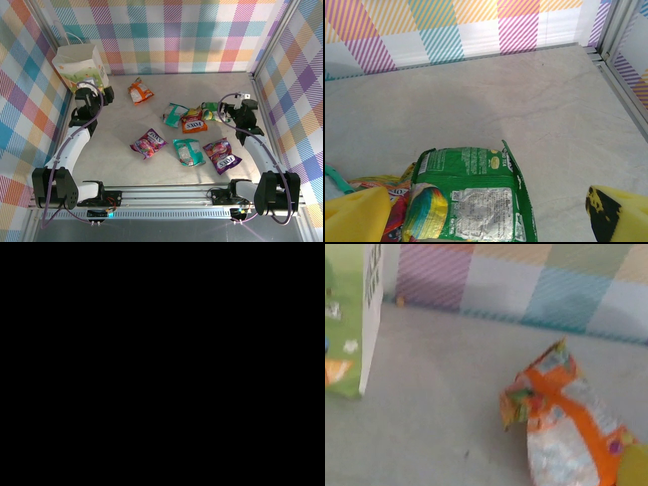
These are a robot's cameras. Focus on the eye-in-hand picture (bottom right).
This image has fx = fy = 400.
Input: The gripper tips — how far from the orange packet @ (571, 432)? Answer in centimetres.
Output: 28.5
